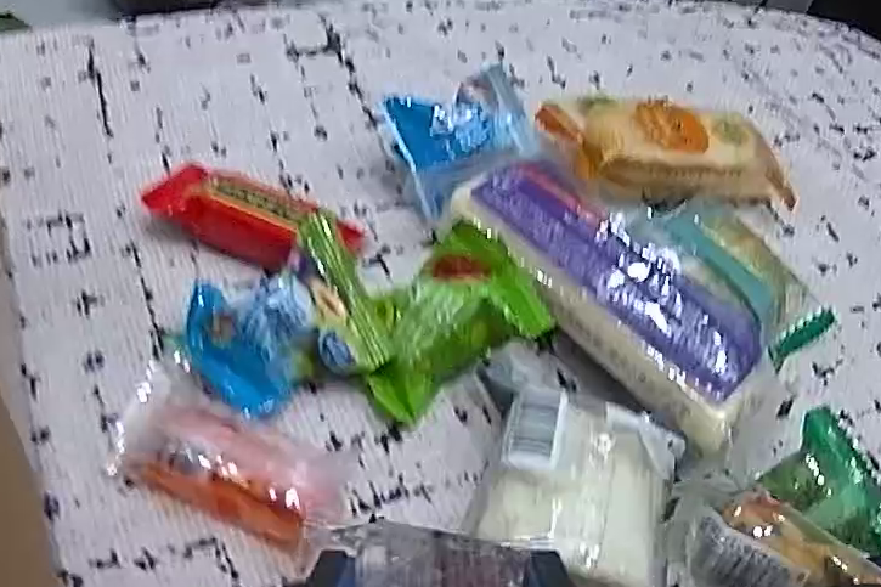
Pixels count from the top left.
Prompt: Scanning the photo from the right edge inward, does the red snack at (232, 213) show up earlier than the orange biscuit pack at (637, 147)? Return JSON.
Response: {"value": "no"}

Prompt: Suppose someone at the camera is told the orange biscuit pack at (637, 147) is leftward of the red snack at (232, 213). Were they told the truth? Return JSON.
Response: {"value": "no"}

